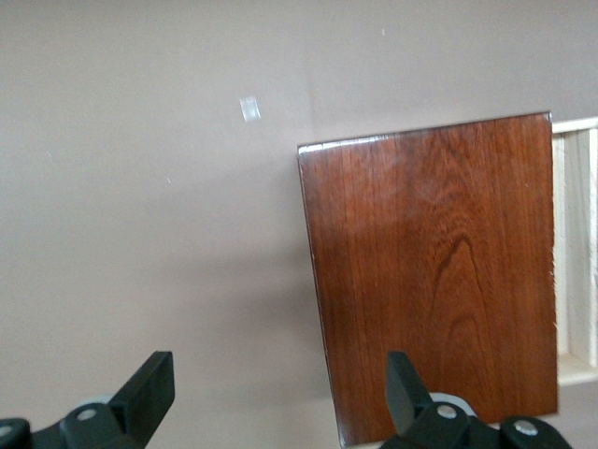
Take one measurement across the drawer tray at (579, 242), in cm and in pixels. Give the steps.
Actual size ≈ 32.2 cm
Opposite edges: (575, 120), (575, 382)
Apparent size = 382 − 120 = 262 px
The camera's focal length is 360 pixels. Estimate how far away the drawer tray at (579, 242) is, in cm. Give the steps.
Depth = focal length × actual size ÷ apparent size = 360 × 32.2 ÷ 262 = 44.2 cm
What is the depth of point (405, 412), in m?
0.121
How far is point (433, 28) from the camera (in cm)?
53.8
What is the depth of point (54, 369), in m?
0.606
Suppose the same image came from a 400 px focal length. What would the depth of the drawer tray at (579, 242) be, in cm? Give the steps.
Depth = focal length × actual size ÷ apparent size = 400 × 32.2 ÷ 262 = 49.2 cm
